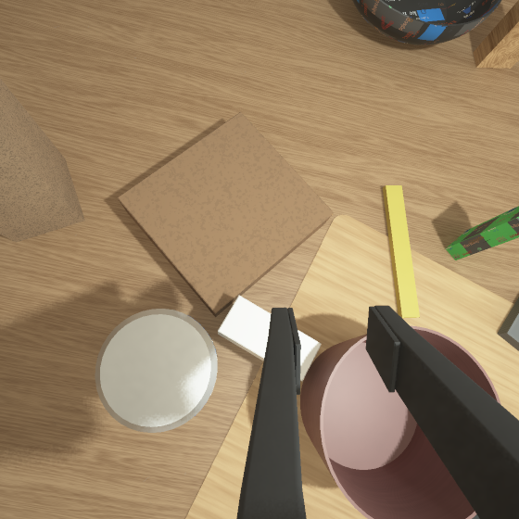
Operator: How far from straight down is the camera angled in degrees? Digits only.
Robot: 15
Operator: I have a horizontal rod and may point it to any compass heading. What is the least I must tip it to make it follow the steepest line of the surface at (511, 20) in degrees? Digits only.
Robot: 90
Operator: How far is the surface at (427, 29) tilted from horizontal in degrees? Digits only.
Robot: 86
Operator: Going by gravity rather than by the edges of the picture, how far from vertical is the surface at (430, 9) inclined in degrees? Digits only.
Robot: 90
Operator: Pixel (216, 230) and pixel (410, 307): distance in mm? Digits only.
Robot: 202
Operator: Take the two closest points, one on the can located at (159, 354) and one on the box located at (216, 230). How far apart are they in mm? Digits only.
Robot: 15
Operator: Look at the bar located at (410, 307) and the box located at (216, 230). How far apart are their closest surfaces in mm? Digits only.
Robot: 69
